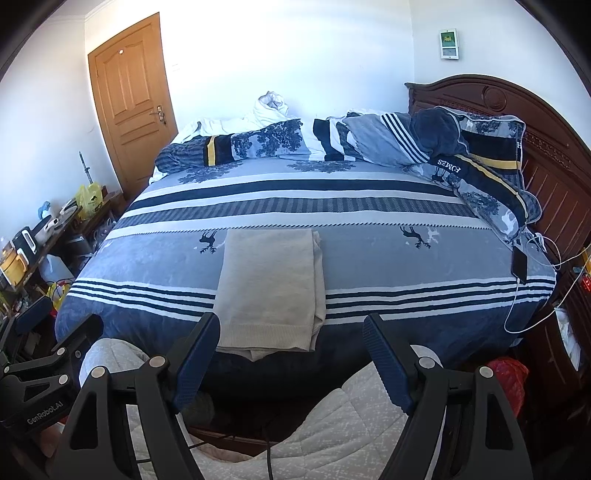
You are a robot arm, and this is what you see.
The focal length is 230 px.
Let me know whether pixel [419, 231] is farther from the camera than 50 in.
=> Nope
Let me know whether pixel [232, 160] is farther from the camera than 90 in.
=> Nope
Let me know whether pixel [164, 122] is farther from the camera than 38 in.
=> Yep
